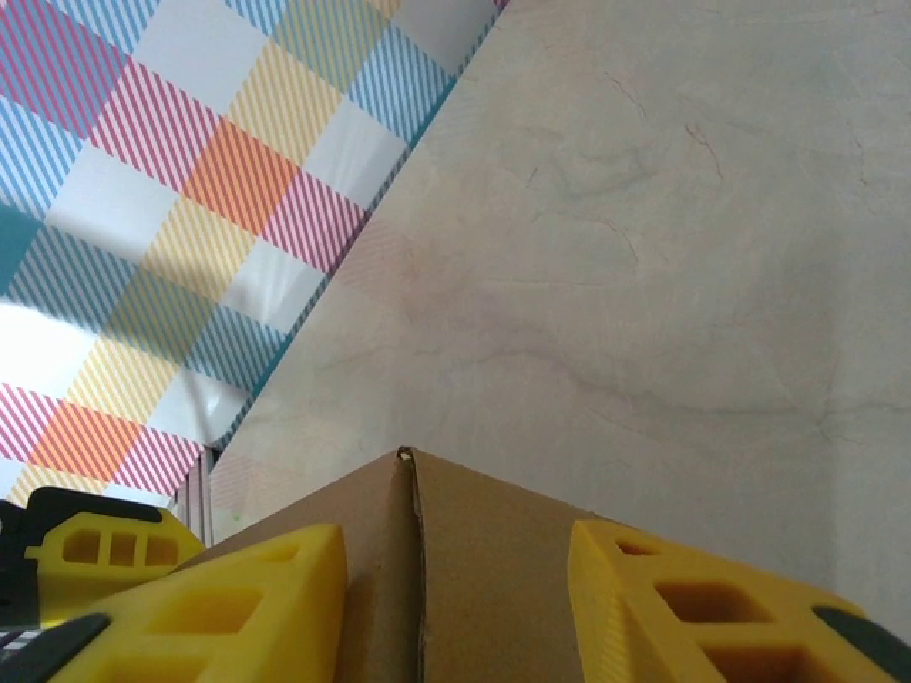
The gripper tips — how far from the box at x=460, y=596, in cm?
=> Something like 0.7 cm.
